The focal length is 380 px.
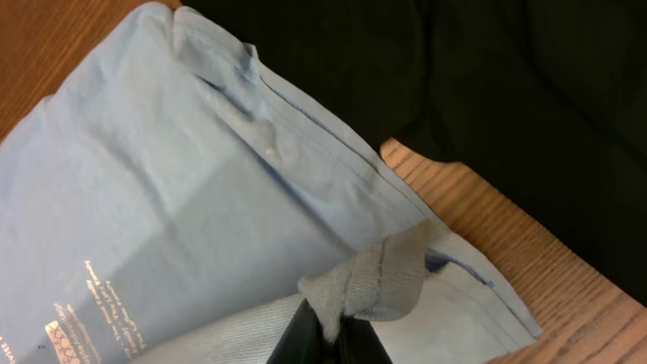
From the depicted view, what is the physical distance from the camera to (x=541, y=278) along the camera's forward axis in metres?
0.211

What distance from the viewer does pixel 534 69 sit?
7.91 inches

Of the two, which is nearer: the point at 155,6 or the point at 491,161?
the point at 491,161

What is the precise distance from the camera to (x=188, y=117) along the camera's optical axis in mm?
271

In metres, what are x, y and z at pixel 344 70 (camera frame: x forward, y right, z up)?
(0.221, 0.012, 0.065)

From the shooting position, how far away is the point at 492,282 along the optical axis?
212 mm

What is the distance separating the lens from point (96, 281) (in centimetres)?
29.9

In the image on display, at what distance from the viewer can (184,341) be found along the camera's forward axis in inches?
10.86

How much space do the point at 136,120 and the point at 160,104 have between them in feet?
0.077

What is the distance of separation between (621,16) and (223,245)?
10.56 inches

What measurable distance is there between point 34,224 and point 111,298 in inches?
3.73

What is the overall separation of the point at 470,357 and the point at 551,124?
142 mm

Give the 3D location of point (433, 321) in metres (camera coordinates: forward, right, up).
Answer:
(0.224, 0.065, -0.083)

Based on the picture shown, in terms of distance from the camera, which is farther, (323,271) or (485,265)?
(323,271)

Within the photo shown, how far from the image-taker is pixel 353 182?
0.768 ft

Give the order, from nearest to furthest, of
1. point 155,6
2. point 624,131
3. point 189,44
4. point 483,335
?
point 624,131 → point 483,335 → point 189,44 → point 155,6

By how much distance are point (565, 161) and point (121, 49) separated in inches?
12.15

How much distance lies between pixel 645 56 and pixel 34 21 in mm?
420

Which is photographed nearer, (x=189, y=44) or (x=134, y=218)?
(x=189, y=44)

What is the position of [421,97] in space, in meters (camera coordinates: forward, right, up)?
(0.211, 0.055, 0.047)

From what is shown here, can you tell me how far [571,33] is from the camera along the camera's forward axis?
0.634ft

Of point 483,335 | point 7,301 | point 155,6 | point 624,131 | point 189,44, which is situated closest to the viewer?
point 624,131

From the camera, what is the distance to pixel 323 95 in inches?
9.01
